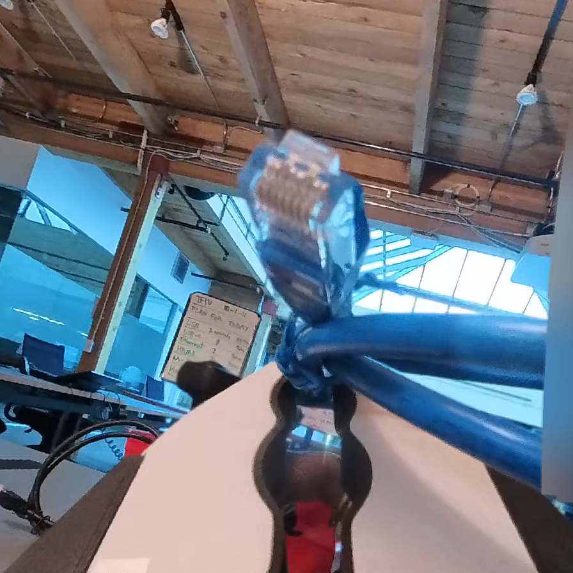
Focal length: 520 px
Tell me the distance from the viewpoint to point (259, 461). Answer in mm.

88 mm

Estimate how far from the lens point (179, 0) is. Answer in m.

4.16 m

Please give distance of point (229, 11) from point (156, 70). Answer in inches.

62 in

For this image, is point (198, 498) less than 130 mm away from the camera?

yes

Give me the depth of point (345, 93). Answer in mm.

4397 mm

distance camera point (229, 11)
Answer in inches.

143 in

